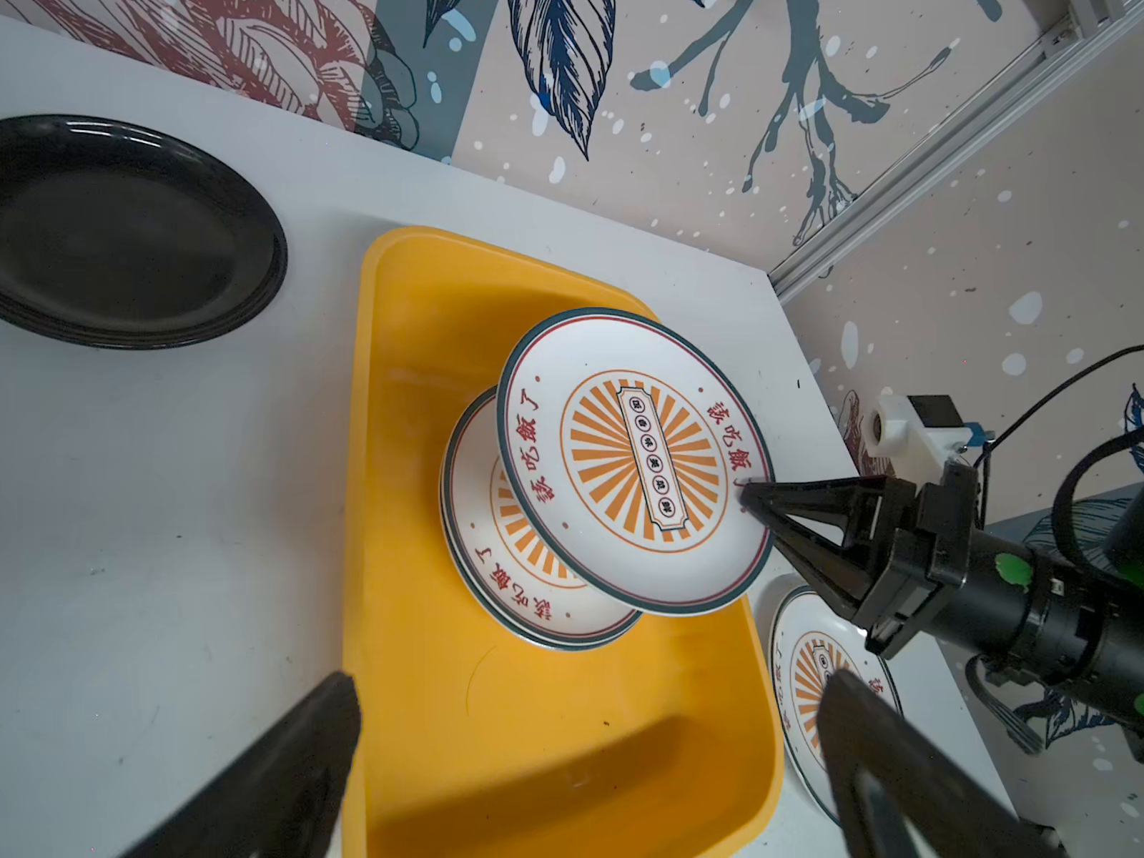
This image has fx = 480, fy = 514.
**Question:** In terms of the image's left and right, which way does the black plate at (81, 222) go to reach the top plate at (629, 436)?
**Answer:** right

**Question:** At a 10 centimetres opening, is the top plate at (629, 436) too wide for the gripper fingers?
**Answer:** Yes.

**Question:** Vertical direction only, in the image: which way is the top plate at (629, 436) from the black plate at (81, 222), up or down?
**Answer:** down

